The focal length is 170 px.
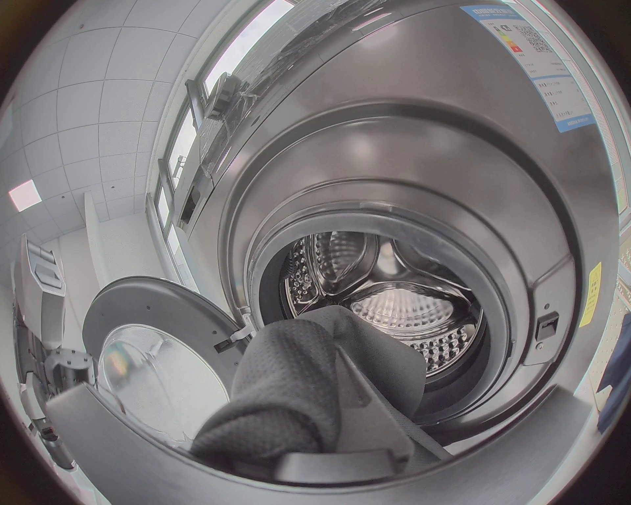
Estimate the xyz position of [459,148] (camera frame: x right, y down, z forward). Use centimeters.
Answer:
(8.6, -6.2, 7.3)

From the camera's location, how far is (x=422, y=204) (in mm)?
100

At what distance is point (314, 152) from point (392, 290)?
41.2 centimetres

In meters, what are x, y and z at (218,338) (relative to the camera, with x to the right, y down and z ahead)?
(-0.163, 0.145, 0.245)

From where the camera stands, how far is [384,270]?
1.370ft

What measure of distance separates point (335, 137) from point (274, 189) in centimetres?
7.7

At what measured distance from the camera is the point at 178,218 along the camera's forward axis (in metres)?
0.292

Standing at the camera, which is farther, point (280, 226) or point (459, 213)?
point (280, 226)

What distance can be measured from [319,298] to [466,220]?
1.634 ft

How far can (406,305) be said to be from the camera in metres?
0.424

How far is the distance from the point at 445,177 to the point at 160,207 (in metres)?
3.816

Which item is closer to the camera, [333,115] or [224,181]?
[333,115]

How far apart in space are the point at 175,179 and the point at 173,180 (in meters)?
0.096

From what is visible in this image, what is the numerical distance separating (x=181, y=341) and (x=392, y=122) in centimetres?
39.0

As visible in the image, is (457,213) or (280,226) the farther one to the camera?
(280,226)

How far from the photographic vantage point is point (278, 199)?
16.3 centimetres

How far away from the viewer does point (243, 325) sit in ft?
0.971

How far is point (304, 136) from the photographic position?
0.121 meters

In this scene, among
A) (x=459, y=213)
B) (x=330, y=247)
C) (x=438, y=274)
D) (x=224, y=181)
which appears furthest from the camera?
(x=330, y=247)

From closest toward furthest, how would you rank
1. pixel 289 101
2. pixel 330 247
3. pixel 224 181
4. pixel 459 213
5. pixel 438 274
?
pixel 459 213 → pixel 289 101 → pixel 224 181 → pixel 438 274 → pixel 330 247

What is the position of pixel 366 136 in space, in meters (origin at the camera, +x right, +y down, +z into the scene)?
(0.035, -0.079, 0.100)

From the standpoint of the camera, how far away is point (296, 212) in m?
0.155

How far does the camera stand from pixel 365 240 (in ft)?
1.385
